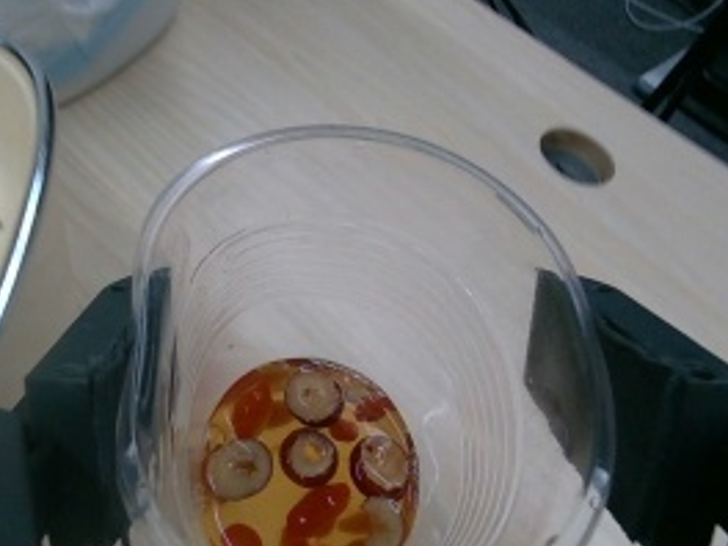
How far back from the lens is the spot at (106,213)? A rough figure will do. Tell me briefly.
In this image, the depth of the spot at (106,213) is roughly 282 mm.
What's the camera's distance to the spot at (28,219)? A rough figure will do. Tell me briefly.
From the lens, the spot at (28,219) is about 123 mm away.
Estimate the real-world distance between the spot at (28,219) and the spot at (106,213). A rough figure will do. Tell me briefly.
The Euclidean distance from the spot at (28,219) to the spot at (106,213) measures 169 mm.
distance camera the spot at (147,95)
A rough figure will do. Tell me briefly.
Along the camera's viewing axis, the spot at (147,95) is 333 mm out.
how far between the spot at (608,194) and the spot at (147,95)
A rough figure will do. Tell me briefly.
The real-world distance between the spot at (608,194) and the spot at (147,95) is approximately 281 mm.
